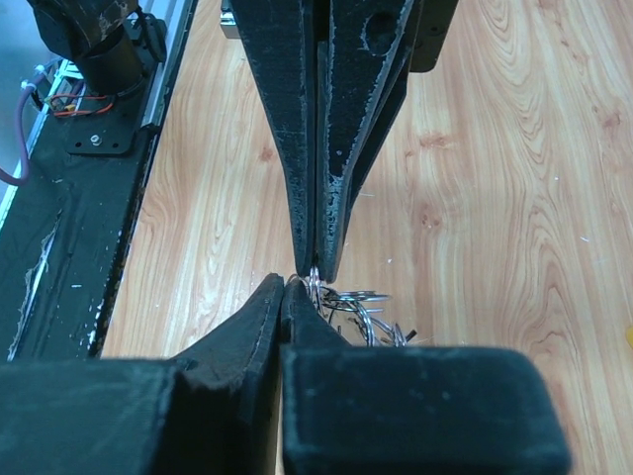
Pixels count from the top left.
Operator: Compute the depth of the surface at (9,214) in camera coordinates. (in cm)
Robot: 39.8 cm.
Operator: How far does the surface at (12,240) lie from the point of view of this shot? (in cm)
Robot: The camera is 38.6 cm from the surface at (12,240).
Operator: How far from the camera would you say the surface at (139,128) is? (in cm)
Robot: I'd say 43.8 cm.
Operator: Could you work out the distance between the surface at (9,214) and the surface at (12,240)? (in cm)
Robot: It comes to 3.1 cm.
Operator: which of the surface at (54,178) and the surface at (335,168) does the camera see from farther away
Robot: The more distant is the surface at (54,178).
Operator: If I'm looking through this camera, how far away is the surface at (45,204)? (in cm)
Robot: The surface at (45,204) sits about 40.2 cm away.
